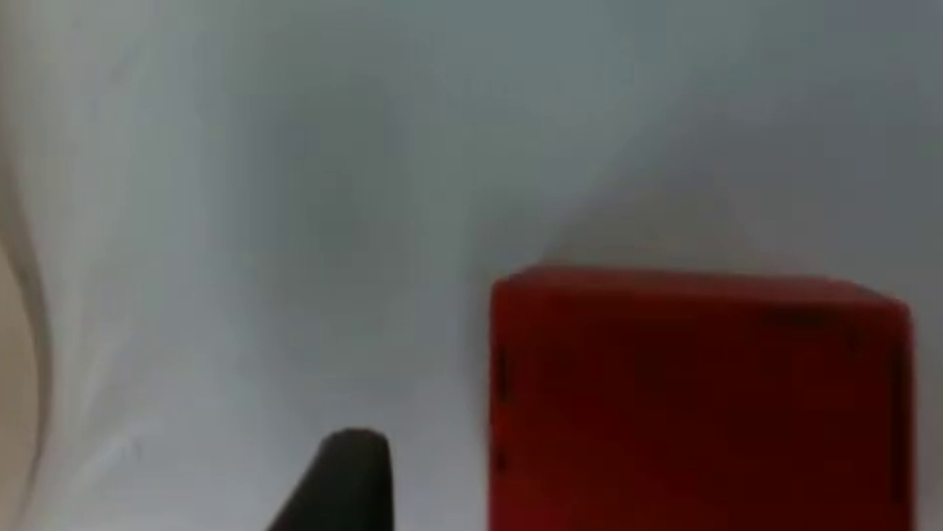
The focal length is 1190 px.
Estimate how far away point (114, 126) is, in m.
0.207
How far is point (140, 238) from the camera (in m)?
0.205
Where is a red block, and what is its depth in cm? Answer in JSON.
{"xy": [698, 443], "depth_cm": 13.9}
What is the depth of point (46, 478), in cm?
20.6
